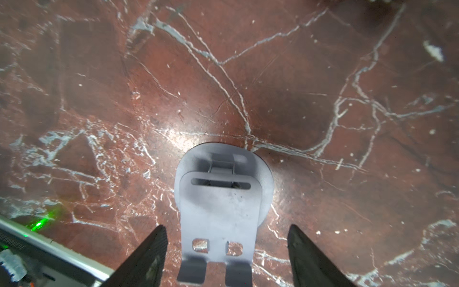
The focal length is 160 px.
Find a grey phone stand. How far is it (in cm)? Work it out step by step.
Pixel: (218, 203)
Edge pixels: (216, 262), (228, 144)
Size in pixels = √((228 - 216)² + (262 - 144)²) = 119 px
Actual size ≈ 9.3 cm
Distance from the camera = focal length · actual size / size in pixels = 160 · 9.3 / 119 = 12.5 cm
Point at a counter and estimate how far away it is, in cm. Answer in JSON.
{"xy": [322, 99], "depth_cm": 10.8}
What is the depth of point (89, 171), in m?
0.146
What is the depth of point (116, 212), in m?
0.157
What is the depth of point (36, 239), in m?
0.178
